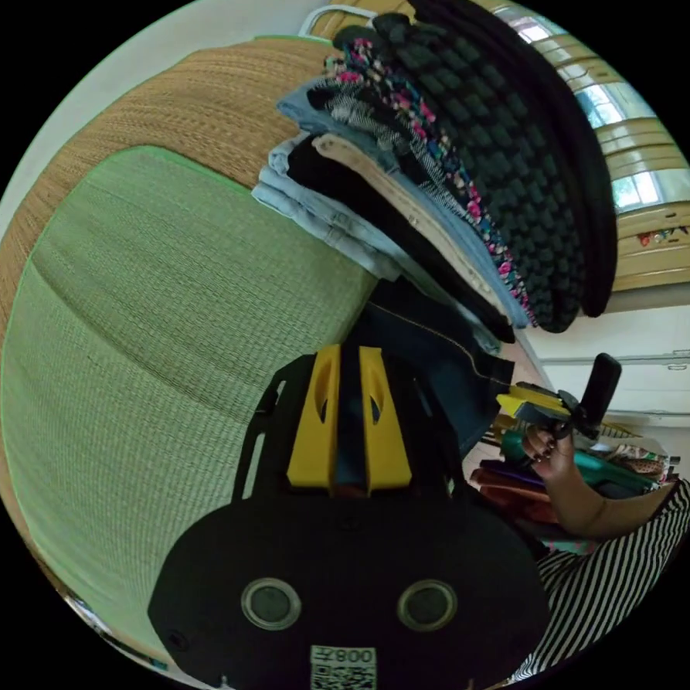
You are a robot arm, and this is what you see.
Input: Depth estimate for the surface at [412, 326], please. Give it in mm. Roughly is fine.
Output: 296 mm
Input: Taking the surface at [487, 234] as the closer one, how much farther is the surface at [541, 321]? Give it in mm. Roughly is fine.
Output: 94 mm
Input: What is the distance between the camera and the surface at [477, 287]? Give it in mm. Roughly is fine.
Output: 292 mm
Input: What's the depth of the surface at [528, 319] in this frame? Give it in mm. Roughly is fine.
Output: 308 mm
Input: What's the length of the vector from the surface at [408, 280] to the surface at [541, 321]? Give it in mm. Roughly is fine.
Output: 266 mm
